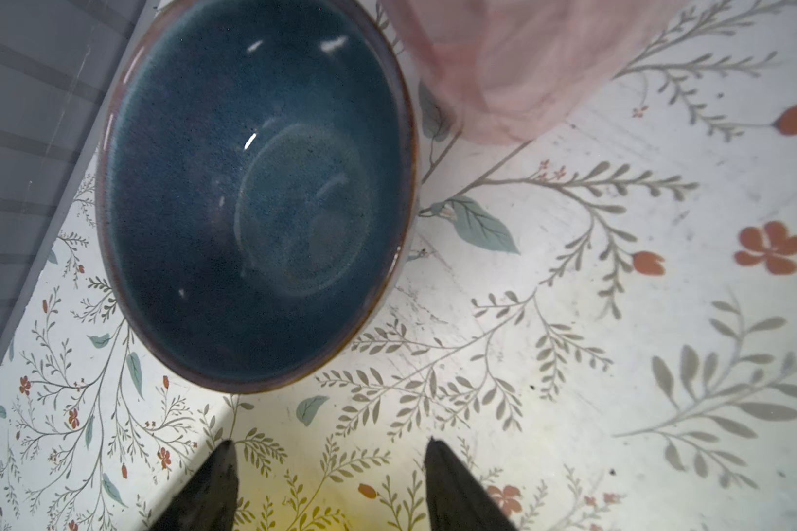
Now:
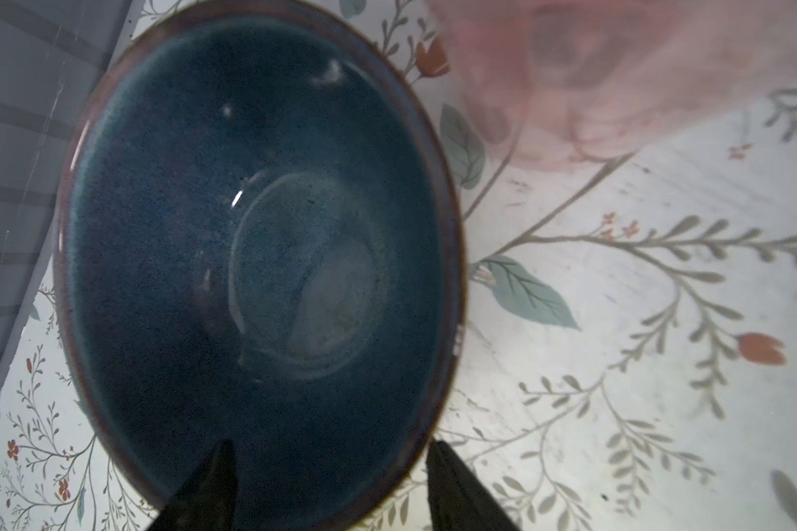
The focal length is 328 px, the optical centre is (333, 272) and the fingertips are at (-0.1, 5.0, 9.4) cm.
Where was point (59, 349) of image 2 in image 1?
[75, 289]
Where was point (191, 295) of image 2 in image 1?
[204, 228]
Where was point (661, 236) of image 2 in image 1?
[582, 177]
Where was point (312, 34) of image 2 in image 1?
[323, 1]
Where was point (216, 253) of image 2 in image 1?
[226, 195]
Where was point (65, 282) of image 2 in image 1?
[104, 199]
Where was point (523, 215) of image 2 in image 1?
[481, 162]
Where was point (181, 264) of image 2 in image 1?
[197, 201]
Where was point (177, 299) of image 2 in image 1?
[192, 230]
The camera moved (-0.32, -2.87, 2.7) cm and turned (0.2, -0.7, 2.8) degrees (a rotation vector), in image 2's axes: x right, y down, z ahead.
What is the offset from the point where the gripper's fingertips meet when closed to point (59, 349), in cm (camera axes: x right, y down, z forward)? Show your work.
Same point in image 1: (75, 289)
Lens distortion: small, but non-square pixels can throw off triangulation
Estimated depth ~ 24.2 cm
Right of the camera ~ -20.2 cm
Down from the camera ~ 5.3 cm
Offset = (right, down, depth) - fingertips = (-20.2, 5.3, 24.2) - (-0.1, 5.0, 9.4) = (-20.1, 0.3, 14.8) cm
Between the fingers? no
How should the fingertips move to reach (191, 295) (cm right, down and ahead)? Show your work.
Same point in image 1: (204, 228)
Lens distortion: small
Corrected for the turn = (204, 228) rotated by (-0.2, 0.7, -2.8) degrees = (207, 236)
Disparity in y = 236 - 295 = -59 px
Pixels from centre = 236 - 272 = -36 px
Depth = (focal length * move down - pixels from centre * move ahead) / disparity = (328 * (-2.87) - (-36) * 2.7) / (-59) = (-941.36 - (-97.2)) / (-59) = -844.16 / (-59) = 14.3 cm
Right of the camera = (x - centre x) * depth / focal length = (191 - 333) * 14.3 / 328 = -6.2 cm
Down from the camera = (y - centre y) * depth / focal length = (295 - 272) * 14.3 / 328 = 1.0 cm
Offset = (right, down, depth) - fingertips = (-6.2, 1.0, 14.3) - (-0.1, 5.0, 9.4) = (-6.1, -4.0, 4.9) cm
Between the fingers? no
